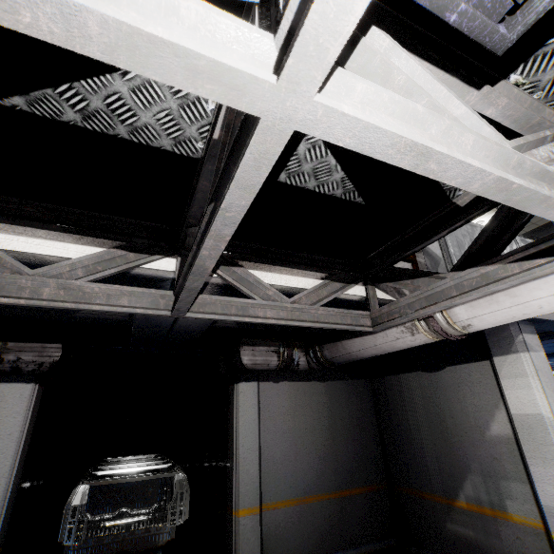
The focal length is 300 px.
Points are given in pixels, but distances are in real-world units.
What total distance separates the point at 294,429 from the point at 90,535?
3.76 m

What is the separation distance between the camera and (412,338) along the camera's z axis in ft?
9.92

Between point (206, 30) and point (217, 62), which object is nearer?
point (217, 62)

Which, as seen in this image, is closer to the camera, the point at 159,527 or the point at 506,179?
the point at 506,179

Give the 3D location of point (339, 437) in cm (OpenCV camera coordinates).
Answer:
(140, 360, 687)

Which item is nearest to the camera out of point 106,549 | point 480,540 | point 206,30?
point 206,30

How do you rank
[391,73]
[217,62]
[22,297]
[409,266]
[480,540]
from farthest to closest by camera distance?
[480,540]
[409,266]
[22,297]
[391,73]
[217,62]

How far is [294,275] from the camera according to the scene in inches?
122

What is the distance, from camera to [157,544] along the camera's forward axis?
5.85 m

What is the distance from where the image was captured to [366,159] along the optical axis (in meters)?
2.05

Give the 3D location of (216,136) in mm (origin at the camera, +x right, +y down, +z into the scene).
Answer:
(-318, -735, 1576)

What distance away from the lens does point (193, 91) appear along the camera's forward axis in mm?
734

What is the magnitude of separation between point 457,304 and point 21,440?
6.12m

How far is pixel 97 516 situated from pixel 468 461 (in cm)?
834

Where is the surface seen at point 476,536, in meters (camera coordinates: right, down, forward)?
(3.30, 4.30, 5.12)

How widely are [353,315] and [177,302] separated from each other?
72.4 inches

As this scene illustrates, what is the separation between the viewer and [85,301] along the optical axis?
2.20 meters

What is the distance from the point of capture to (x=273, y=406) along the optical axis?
21.4ft

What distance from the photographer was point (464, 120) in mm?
1208

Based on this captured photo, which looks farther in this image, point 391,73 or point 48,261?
point 48,261

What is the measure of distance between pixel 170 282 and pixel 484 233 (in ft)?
8.55

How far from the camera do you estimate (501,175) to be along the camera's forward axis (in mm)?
1073

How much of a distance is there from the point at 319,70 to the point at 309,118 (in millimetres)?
126
